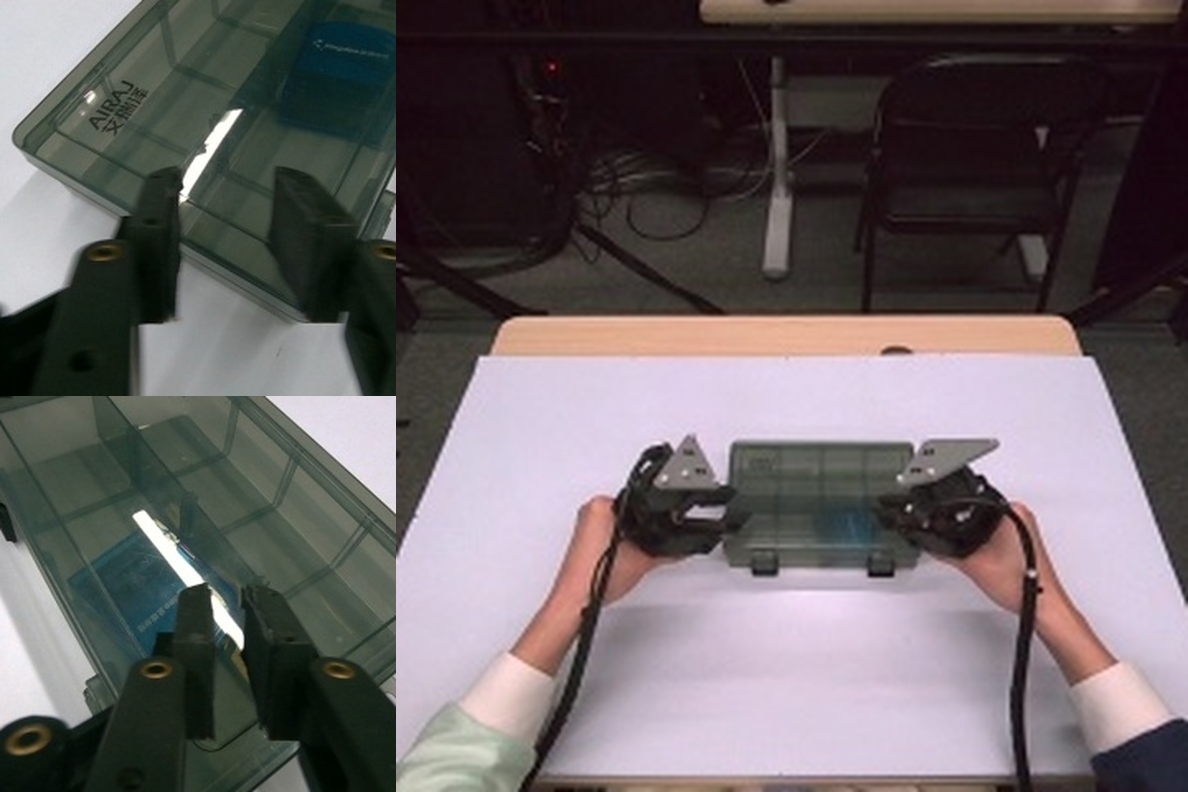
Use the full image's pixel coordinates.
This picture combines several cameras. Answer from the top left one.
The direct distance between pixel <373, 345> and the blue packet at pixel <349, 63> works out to 14 centimetres.
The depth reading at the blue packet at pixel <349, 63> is 17 centimetres.
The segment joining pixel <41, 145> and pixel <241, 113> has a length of 10 centimetres.
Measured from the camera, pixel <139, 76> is 19 centimetres away.
